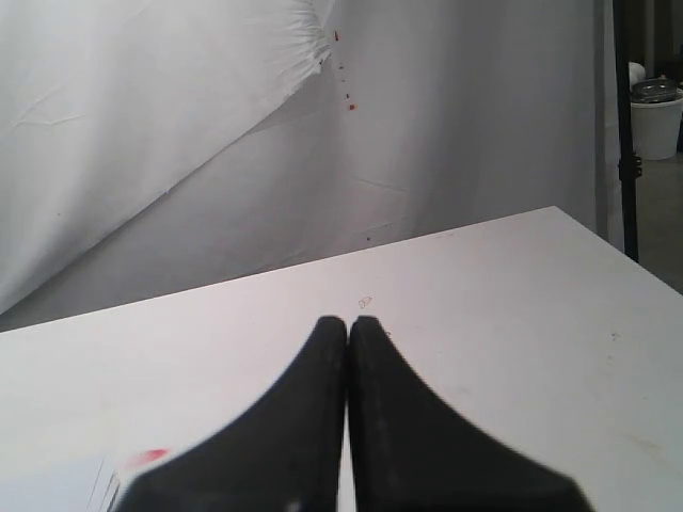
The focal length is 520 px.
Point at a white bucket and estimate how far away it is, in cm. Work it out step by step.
Pixel: (655, 122)
Opposite edges: (656, 104), (656, 159)
Span in the image = 159 - 104 = 55 px
True span: about 25.6 cm
Distance = focal length * true span / span in the image = 520 * 25.6 / 55 = 242.0 cm
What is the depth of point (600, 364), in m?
0.421
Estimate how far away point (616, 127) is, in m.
0.967
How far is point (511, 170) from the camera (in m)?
1.003
